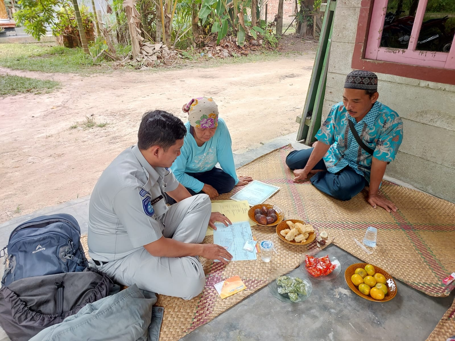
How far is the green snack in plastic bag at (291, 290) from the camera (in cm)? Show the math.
Edge pixels: (277, 288), (307, 288)
Physical span ≈ 17.6 cm
Apparent span = 307 - 277 = 30 px
Focal length ≈ 290 px
Distance = focal length * physical span / apparent span = 290 * 17.6 / 30 = 170.1 cm
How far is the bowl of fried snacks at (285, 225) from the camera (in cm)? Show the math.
Edge pixels: (276, 232), (316, 232)
Physical span ≈ 29.1 cm
Apparent span = 316 - 276 = 40 px
Distance = focal length * physical span / apparent span = 290 * 29.1 / 40 = 211.0 cm
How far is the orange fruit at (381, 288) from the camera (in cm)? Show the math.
Edge pixels: (376, 283), (387, 292)
Physical span ≈ 8.2 cm
Apparent span = sqrt((387 - 376)^2 + (292 - 283)^2) = 14 px
Distance = focal length * physical span / apparent span = 290 * 8.2 / 14 = 169.9 cm
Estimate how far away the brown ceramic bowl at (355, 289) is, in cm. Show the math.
Edge pixels: (344, 274), (397, 291)
Physical span ≈ 33.1 cm
Apparent span = sqrt((397 - 344)^2 + (291 - 274)^2) = 56 px
Distance = focal length * physical span / apparent span = 290 * 33.1 / 56 = 171.4 cm
